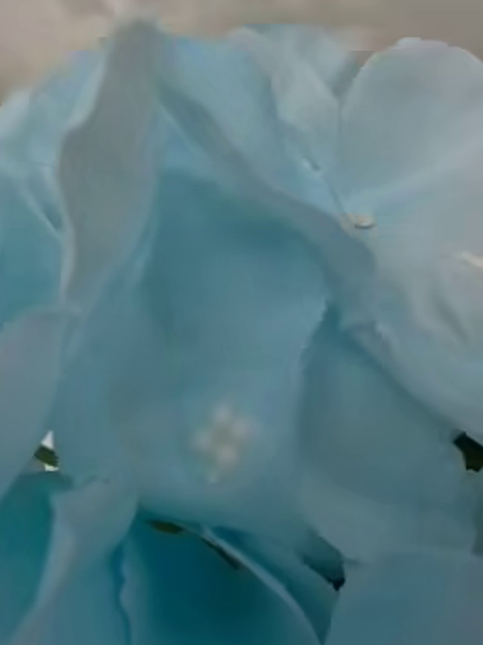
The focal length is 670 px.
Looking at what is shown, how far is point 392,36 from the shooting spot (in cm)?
25.4

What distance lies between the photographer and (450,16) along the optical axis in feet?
0.781

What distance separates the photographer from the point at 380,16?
23.6cm

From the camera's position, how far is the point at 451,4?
0.230 m
